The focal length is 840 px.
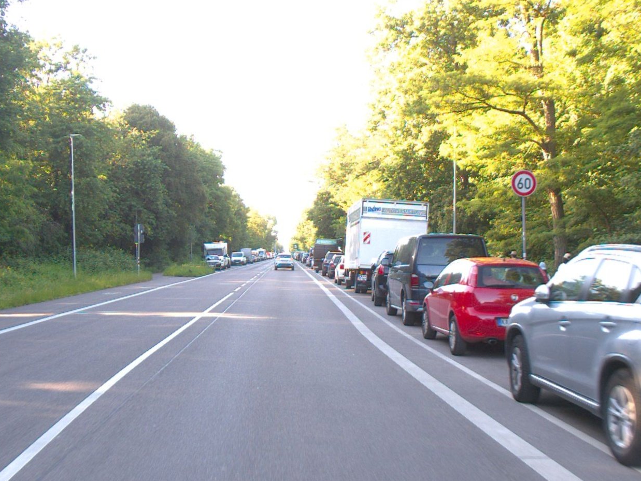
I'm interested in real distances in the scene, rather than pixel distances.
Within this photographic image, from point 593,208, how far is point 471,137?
30.3ft

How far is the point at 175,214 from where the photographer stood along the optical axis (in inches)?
2930

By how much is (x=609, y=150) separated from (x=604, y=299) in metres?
21.1

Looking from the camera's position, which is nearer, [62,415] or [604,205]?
[62,415]

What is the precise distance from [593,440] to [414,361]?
5.24 m

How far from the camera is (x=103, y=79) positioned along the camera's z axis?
6169cm

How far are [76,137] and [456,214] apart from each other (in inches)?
917

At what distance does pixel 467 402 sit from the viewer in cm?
900

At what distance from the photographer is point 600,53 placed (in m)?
21.9

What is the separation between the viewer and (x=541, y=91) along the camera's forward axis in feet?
103

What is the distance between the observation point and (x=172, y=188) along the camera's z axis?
7786 centimetres

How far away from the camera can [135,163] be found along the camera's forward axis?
72904 millimetres

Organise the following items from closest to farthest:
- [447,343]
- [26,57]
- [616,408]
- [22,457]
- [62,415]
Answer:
[22,457], [616,408], [62,415], [447,343], [26,57]

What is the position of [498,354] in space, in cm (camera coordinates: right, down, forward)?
(285, 174, 1359)

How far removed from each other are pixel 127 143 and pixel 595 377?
63.2m

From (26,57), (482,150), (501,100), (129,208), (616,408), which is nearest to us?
(616,408)

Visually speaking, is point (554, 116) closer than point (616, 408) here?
No

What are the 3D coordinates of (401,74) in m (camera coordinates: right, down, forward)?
(4.46, -8.71, 46.62)

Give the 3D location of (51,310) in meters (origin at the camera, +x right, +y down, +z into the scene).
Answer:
(-7.76, 1.91, 23.69)

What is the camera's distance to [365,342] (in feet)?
49.0

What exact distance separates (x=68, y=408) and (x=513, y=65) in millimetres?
29479

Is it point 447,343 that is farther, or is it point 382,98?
point 382,98

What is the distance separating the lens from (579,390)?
7.60 m
